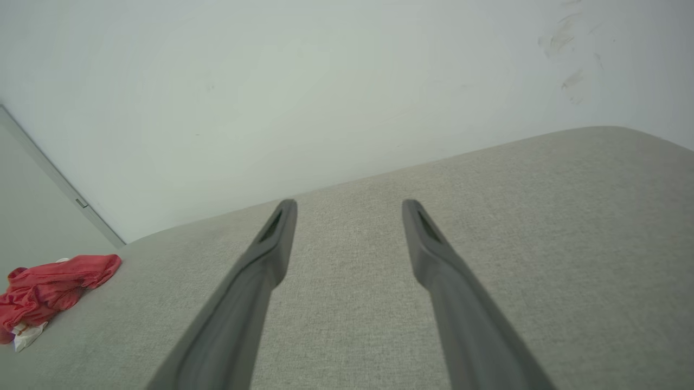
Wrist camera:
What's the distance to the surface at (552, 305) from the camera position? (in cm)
19.4 cm
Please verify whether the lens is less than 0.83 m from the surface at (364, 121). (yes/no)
yes
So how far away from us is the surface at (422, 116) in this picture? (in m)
0.593 m
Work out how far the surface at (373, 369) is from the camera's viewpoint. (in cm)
20.0 cm
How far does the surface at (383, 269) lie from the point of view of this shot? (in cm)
27.6 cm
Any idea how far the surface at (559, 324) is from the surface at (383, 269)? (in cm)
14.8 cm
